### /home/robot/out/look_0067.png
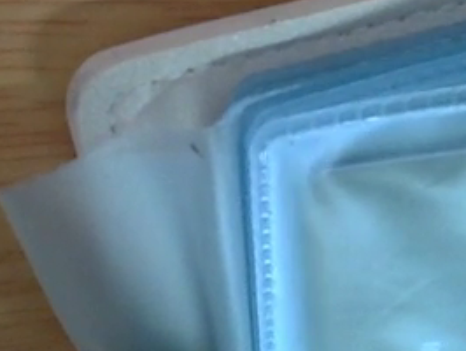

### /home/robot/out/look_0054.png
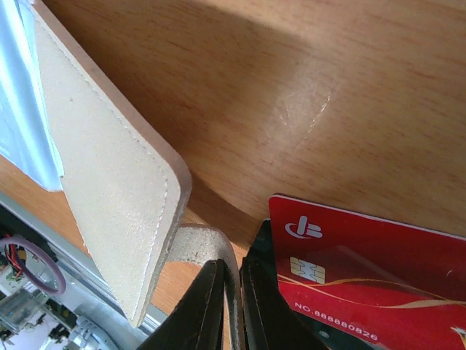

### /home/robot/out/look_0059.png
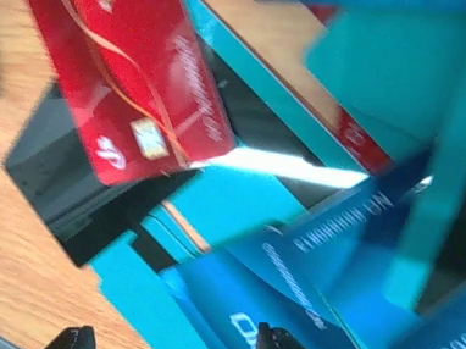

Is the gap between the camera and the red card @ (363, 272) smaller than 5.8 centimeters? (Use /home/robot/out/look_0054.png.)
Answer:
no
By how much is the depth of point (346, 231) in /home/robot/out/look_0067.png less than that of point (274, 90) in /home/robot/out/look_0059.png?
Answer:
4.2 centimeters
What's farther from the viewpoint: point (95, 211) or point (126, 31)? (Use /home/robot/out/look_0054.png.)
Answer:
point (95, 211)
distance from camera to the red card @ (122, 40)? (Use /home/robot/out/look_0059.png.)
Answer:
13.0 centimeters
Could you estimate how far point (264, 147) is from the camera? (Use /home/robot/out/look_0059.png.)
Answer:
12.2 centimeters
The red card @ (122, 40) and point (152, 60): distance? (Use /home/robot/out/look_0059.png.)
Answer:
1.1 centimeters
